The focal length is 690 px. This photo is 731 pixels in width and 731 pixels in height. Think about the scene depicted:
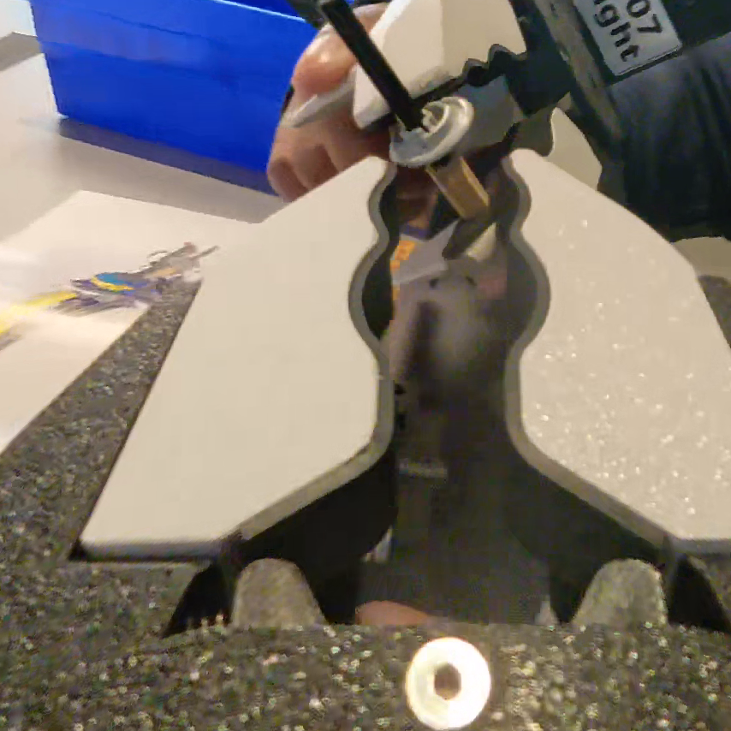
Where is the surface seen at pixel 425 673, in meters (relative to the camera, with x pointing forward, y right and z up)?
(0.058, 0.005, -0.022)

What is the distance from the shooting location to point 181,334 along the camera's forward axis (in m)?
0.090

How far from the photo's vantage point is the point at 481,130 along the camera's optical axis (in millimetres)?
211

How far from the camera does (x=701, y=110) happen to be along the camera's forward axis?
369mm

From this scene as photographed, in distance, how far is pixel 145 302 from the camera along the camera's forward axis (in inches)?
11.76

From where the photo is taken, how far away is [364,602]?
219 millimetres

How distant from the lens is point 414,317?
0.327 m

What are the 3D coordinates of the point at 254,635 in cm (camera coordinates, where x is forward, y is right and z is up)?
(6.0, -0.8, -1.9)

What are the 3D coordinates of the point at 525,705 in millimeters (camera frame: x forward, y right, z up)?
(54, 12, -23)

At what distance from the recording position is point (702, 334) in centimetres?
8.2

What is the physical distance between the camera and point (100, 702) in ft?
0.191

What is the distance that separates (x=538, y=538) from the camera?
0.259ft
